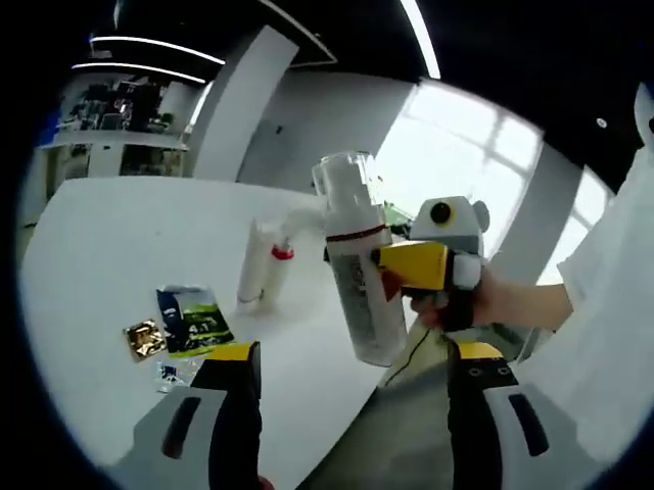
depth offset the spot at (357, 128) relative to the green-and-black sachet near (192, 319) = 212.0 centimetres
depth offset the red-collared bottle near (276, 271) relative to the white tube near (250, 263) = 4.7 centimetres
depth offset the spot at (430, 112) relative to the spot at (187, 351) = 179.3 centimetres
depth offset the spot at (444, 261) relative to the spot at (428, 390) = -13.8 centimetres
